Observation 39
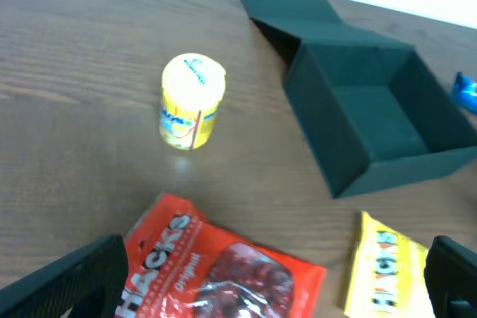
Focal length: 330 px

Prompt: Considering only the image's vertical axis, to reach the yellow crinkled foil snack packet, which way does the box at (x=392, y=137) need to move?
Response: Down

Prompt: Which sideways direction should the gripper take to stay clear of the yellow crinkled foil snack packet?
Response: Left

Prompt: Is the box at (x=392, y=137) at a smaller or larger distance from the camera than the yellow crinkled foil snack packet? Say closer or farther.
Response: Farther

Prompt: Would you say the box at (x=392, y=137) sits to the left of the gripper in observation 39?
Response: No

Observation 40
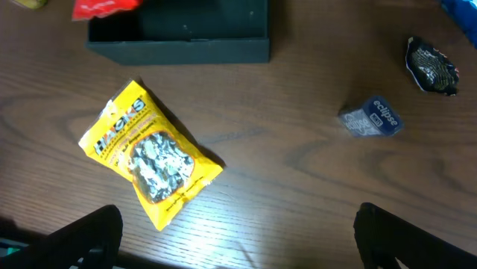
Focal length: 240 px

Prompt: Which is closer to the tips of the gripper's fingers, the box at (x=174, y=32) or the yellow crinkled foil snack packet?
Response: The yellow crinkled foil snack packet

